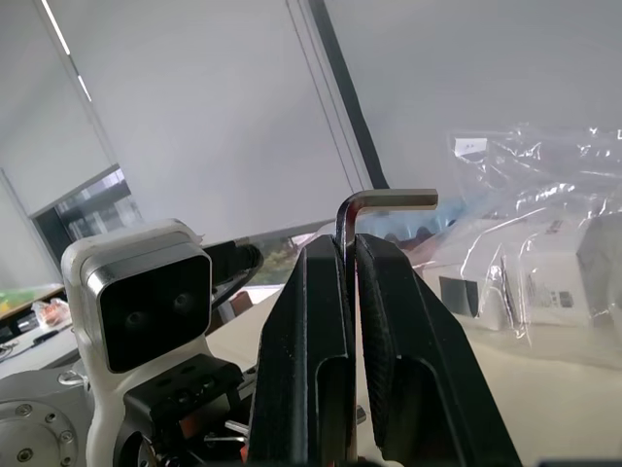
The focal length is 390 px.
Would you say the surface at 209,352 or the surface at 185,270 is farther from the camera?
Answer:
The surface at 209,352
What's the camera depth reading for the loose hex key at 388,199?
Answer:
100 mm
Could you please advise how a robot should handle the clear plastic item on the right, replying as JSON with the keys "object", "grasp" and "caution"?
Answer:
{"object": "clear plastic bag with a white box inside", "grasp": "pinch a gathered fold of the bag, or grip the box through the plastic", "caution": "move slowly, as the thin plastic may slip, snag or tear"}
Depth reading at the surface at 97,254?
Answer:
128 mm
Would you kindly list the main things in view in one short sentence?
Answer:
In view are a black gripper, a metal hex key, a white-framed device with a dark glossy front, a clear plastic bag with a white box, a pale table and window blinds.
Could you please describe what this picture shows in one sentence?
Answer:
A black two-fingered gripper holds a bent metal hex key upright in a room with pale blinds, with a camera-like device on the left and a clear plastic bag holding a white box on the right.
